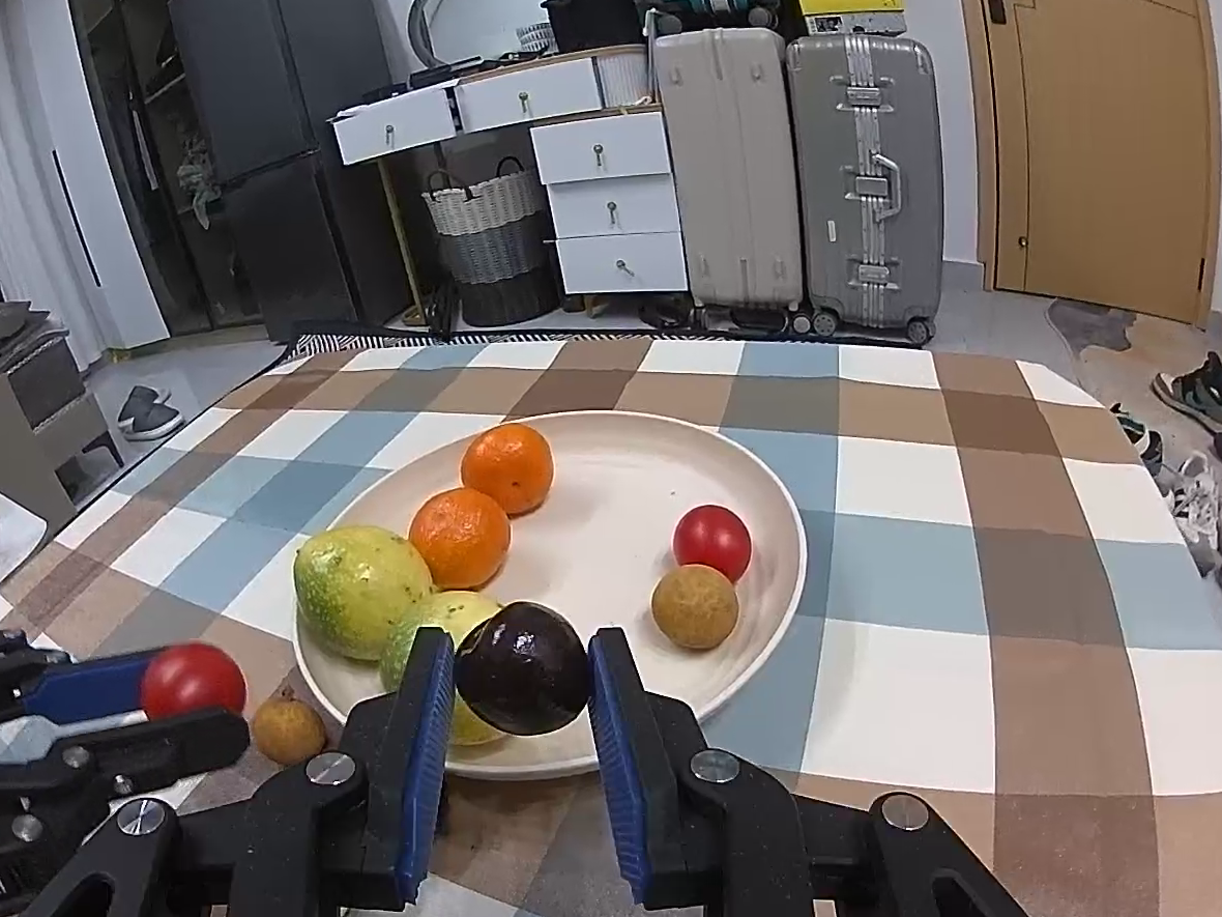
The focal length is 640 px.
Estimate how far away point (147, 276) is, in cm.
245.5
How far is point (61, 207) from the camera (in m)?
2.404
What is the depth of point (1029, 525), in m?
0.211
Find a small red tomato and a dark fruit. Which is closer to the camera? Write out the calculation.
Small red tomato: pixel (708, 536), depth ≈ 21.5 cm
Dark fruit: pixel (519, 666), depth ≈ 11.0 cm
Depths: 11.0 < 21.5
Closer: dark fruit
